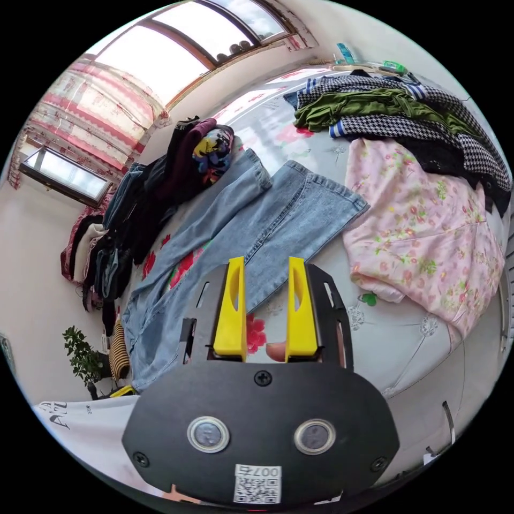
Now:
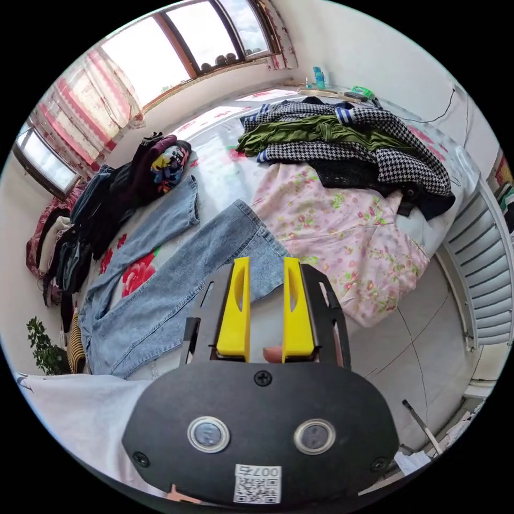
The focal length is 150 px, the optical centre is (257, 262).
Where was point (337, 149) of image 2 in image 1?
[422, 127]
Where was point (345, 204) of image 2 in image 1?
[449, 195]
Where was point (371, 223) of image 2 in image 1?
[473, 220]
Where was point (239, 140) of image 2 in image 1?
[297, 115]
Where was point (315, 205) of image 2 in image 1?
[423, 193]
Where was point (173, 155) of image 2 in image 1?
[219, 137]
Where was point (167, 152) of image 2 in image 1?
[211, 135]
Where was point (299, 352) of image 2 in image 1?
on the gripper
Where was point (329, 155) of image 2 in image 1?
[416, 133]
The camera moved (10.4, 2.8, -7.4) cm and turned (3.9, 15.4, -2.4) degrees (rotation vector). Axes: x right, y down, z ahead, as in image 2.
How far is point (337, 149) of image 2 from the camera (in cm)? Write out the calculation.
In image 1: (422, 127)
Lens distortion: too large to triangulate
Estimated depth ≈ 27.4 cm
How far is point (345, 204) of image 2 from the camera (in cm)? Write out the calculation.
In image 1: (449, 195)
Lens distortion: too large to triangulate
Estimated depth ≈ 25.9 cm
